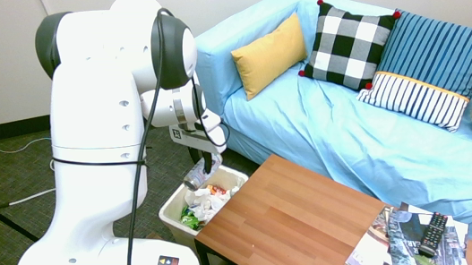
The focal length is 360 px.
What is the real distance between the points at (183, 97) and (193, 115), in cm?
5.3
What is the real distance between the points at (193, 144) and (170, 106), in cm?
21.4
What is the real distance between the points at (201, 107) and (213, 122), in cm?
10.5
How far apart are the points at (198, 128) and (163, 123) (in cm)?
11.9
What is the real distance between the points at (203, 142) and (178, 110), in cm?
17.8
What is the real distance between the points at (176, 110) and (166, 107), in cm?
2.6
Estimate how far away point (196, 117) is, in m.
0.911
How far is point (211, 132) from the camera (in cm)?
100.2
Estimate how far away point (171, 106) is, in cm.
87.6
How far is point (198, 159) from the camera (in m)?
1.137
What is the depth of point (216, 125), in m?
1.014
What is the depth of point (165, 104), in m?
0.874
